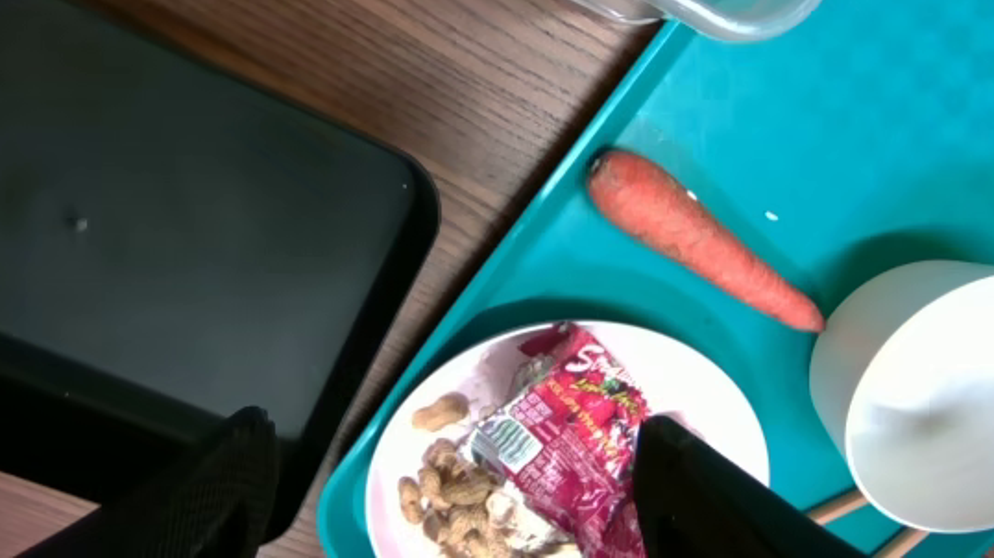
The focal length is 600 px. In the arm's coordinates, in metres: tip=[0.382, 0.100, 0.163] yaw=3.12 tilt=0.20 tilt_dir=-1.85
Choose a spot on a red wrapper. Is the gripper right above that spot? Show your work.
Red wrapper: pixel (557, 440)
Going straight down, the gripper lands at: (435, 207)
Offset right in the picture ≈ 0.052 m
Offset up in the picture ≈ -0.099 m
Picture right, in the arm's axes = (cos(yaw), sin(yaw)) = (cos(3.12), sin(3.12)) = (-1.000, 0.022)
Picture up, in the arm's axes = (-sin(yaw), cos(yaw)) = (-0.022, -1.000)
Move = offset right * picture right + offset up * picture up = 0.052 * (-1.000, 0.022) + (-0.099) * (-0.022, -1.000) = (-0.050, 0.100) m
Goal = tip + move = (0.382, 0.100) + (-0.050, 0.100) = (0.332, 0.200) m
Length of the move = sqrt((-0.050)^2 + 0.100^2) = 0.112 m
Lined up (within 0.02 m)? 0.112 >= 0.02, so no
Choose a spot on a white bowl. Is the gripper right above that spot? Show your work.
White bowl: pixel (930, 351)
Going straight down, the gripper lands at: (435, 207)
Offset right in the picture ≈ 0.233 m
Offset up in the picture ≈ -0.069 m
Picture right, in the arm's axes = (cos(yaw), sin(yaw)) = (cos(3.12), sin(3.12)) = (-1.000, 0.022)
Picture up, in the arm's axes = (-sin(yaw), cos(yaw)) = (-0.022, -1.000)
Move = offset right * picture right + offset up * picture up = 0.233 * (-1.000, 0.022) + (-0.069) * (-0.022, -1.000) = (-0.231, 0.074) m
Goal = tip + move = (0.382, 0.100) + (-0.231, 0.074) = (0.151, 0.174) m
Length of the move = sqrt((-0.231)^2 + 0.074^2) = 0.243 m
Lined up (within 0.02 m)? 0.243 >= 0.02, so no
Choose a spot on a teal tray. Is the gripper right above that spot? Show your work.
Teal tray: pixel (852, 132)
Going straight down, the gripper lands at: (435, 207)
Offset right in the picture ≈ 0.176 m
Offset up in the picture ≈ 0.033 m
Picture right, in the arm's axes = (cos(yaw), sin(yaw)) = (cos(3.12), sin(3.12)) = (-1.000, 0.022)
Picture up, in the arm's axes = (-sin(yaw), cos(yaw)) = (-0.022, -1.000)
Move = offset right * picture right + offset up * picture up = 0.176 * (-1.000, 0.022) + 0.033 * (-0.022, -1.000) = (-0.177, -0.029) m
Goal = tip + move = (0.382, 0.100) + (-0.177, -0.029) = (0.205, 0.071) m
Length of the move = sqrt((-0.177)^2 + (-0.029)^2) = 0.179 m
Lined up (within 0.02 m)? 0.179 >= 0.02, so no
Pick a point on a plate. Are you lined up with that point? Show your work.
Plate: pixel (688, 388)
Going straight down, the gripper lands at: (435, 207)
Offset right in the picture ≈ 0.113 m
Offset up in the picture ≈ -0.081 m
Picture right, in the arm's axes = (cos(yaw), sin(yaw)) = (cos(3.12), sin(3.12)) = (-1.000, 0.022)
Picture up, in the arm's axes = (-sin(yaw), cos(yaw)) = (-0.022, -1.000)
Move = offset right * picture right + offset up * picture up = 0.113 * (-1.000, 0.022) + (-0.081) * (-0.022, -1.000) = (-0.111, 0.083) m
Goal = tip + move = (0.382, 0.100) + (-0.111, 0.083) = (0.271, 0.183) m
Length of the move = sqrt((-0.111)^2 + 0.083^2) = 0.139 m
Lined up (within 0.02 m)? 0.139 >= 0.02, so no
